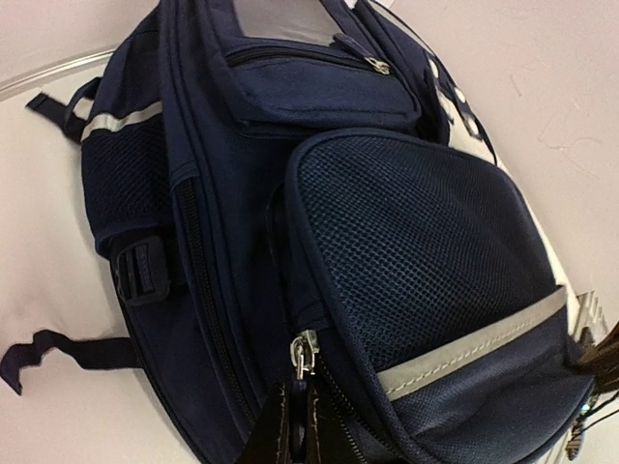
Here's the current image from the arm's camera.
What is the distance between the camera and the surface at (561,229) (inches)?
20.2
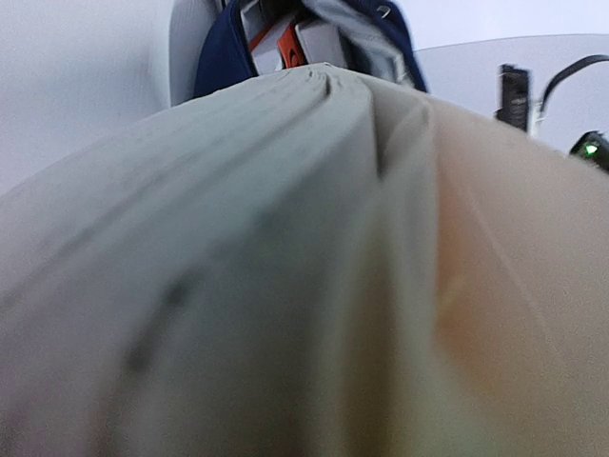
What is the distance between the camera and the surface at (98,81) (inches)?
6.8
